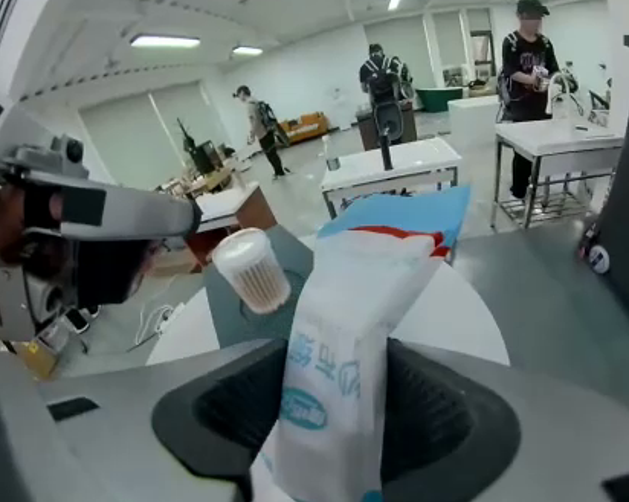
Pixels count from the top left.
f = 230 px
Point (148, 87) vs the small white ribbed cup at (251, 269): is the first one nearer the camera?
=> no
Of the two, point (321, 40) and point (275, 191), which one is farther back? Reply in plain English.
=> Point (321, 40) is further away.
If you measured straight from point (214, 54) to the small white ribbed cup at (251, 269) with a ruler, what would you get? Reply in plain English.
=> It's about 19.4 ft.
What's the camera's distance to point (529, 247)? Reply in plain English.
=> Maybe 3.1 ft.
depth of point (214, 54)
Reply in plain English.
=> Point (214, 54) sits about 12.5 ft away.
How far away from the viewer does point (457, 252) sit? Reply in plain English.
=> 3.7 ft or so.
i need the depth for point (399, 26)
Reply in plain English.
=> Depth: 12.7 ft.
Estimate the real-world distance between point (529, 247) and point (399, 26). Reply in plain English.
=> Approximately 20.1 ft.
